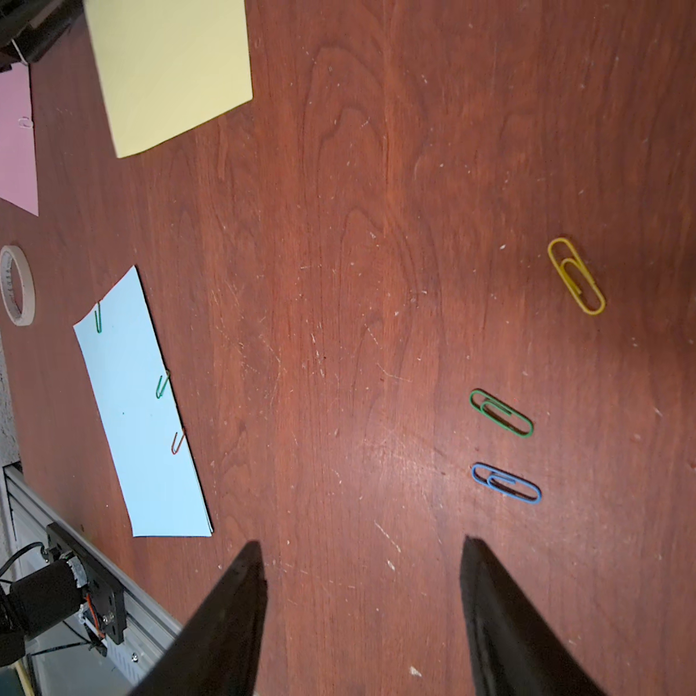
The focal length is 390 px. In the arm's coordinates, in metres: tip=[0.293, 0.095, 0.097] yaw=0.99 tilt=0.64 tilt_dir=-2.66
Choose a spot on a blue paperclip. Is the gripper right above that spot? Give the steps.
Blue paperclip: pixel (500, 479)
Going straight down, the gripper lands at: (481, 437)
Gap right in the picture ≈ 0.009 m
Gap up in the picture ≈ -0.016 m
Picture right, in the arm's axes = (cos(yaw), sin(yaw)) = (cos(0.99), sin(0.99)) = (0.549, 0.836)
Picture up, in the arm's axes = (-sin(yaw), cos(yaw)) = (-0.836, 0.549)
Move = gap right · picture right + gap up · picture up = 0.009 · (0.549, 0.836) + (-0.016) · (-0.836, 0.549) = (0.018, -0.001) m
Target = tip + move = (0.293, 0.095) + (0.018, -0.001) = (0.311, 0.094) m
Length of the move = √(0.018² + (-0.001)²) = 0.018 m
Lined up (within 0.02 m)? 0.018 < 0.02, so yes
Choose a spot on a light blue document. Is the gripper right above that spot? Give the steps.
Light blue document: pixel (160, 484)
Going straight down, the gripper lands at: (481, 437)
Gap right in the picture ≈ -0.274 m
Gap up in the picture ≈ -0.107 m
Picture right, in the arm's axes = (cos(yaw), sin(yaw)) = (cos(0.99), sin(0.99)) = (0.549, 0.836)
Picture up, in the arm's axes = (-sin(yaw), cos(yaw)) = (-0.836, 0.549)
Move = gap right · picture right + gap up · picture up = -0.274 · (0.549, 0.836) + (-0.107) · (-0.836, 0.549) = (-0.061, -0.288) m
Target = tip + move = (0.293, 0.095) + (-0.061, -0.288) = (0.232, -0.193) m
Length of the move = √((-0.061)² + (-0.288)²) = 0.294 m
Lined up (within 0.02 m)? 0.294 ≥ 0.02, so no
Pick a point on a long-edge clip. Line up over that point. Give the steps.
Long-edge clip: pixel (573, 259)
Going straight down, the gripper lands at: (481, 437)
Gap right in the picture ≈ 0.029 m
Gap up in the picture ≈ 0.071 m
Picture right, in the arm's axes = (cos(yaw), sin(yaw)) = (cos(0.99), sin(0.99)) = (0.549, 0.836)
Picture up, in the arm's axes = (-sin(yaw), cos(yaw)) = (-0.836, 0.549)
Move = gap right · picture right + gap up · picture up = 0.029 · (0.549, 0.836) + 0.071 · (-0.836, 0.549) = (-0.043, 0.063) m
Target = tip + move = (0.293, 0.095) + (-0.043, 0.063) = (0.250, 0.158) m
Length of the move = √((-0.043)² + 0.063²) = 0.076 m
Already lined up (within 0.02 m)? 0.076 ≥ 0.02, so no
